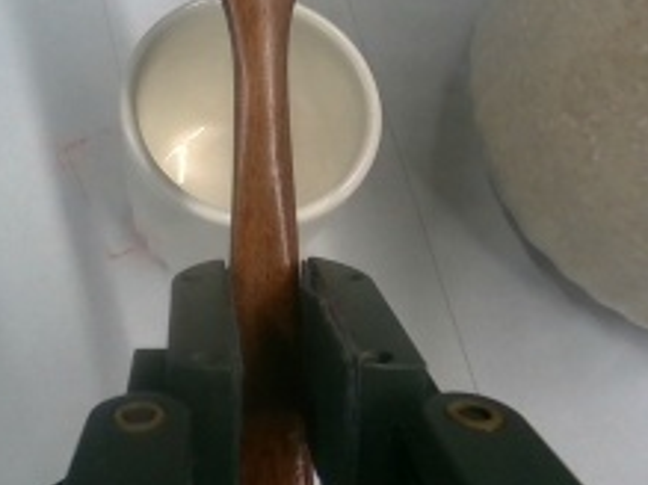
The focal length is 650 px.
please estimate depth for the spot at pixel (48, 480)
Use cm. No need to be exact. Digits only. 18
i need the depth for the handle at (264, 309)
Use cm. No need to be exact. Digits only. 9
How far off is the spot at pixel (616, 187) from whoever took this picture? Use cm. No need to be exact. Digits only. 18
